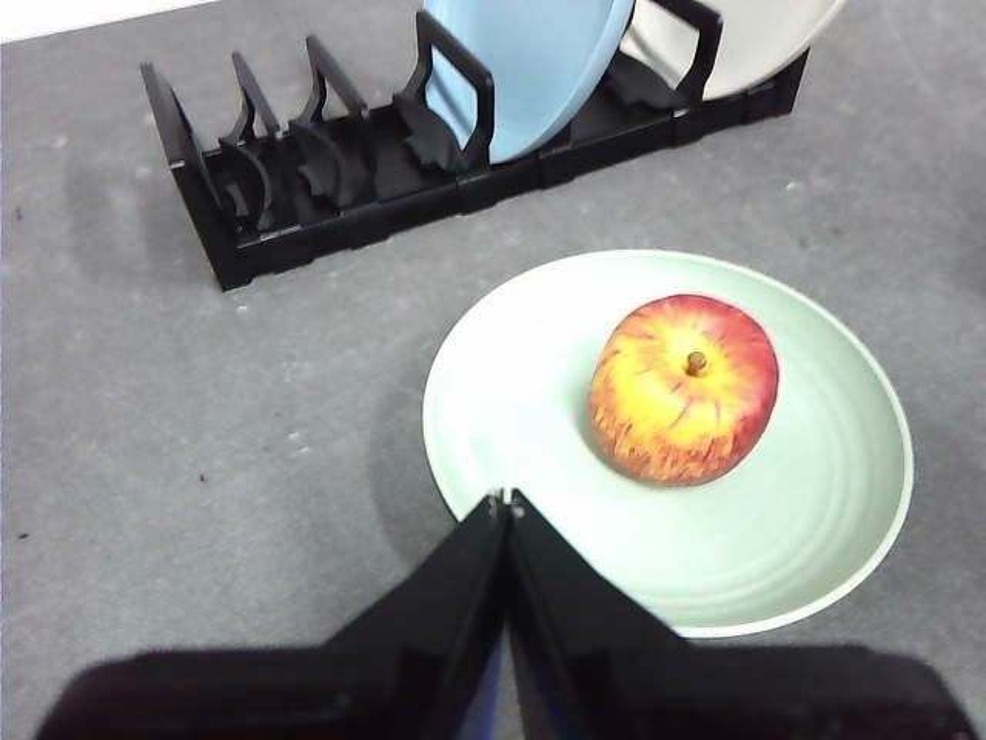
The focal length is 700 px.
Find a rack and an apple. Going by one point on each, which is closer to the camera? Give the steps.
Rack: at (279, 199), depth ≈ 40.8 cm
Apple: at (683, 392), depth ≈ 25.0 cm
Comparison: 25.0 < 40.8
Answer: apple
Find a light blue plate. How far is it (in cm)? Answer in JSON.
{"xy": [546, 50], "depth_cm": 40.4}
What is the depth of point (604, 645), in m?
0.077
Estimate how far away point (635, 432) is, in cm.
25.9
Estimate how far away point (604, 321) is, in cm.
35.5
